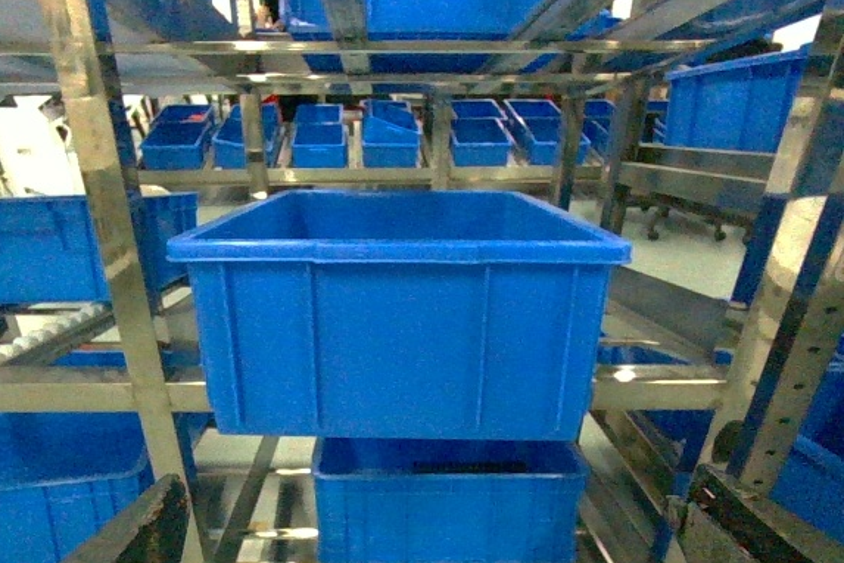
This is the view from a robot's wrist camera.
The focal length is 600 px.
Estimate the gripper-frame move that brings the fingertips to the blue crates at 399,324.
Right: 0.2 in, down: 5.6 in, forward: 13.4 in

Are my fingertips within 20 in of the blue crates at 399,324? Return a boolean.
True

